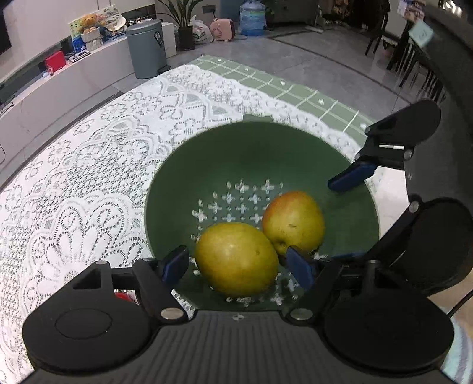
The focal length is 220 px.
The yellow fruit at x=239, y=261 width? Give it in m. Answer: approximately 0.057 m
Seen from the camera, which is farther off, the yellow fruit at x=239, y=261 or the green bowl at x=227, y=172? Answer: the green bowl
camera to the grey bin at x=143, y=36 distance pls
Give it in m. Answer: approximately 1.031 m
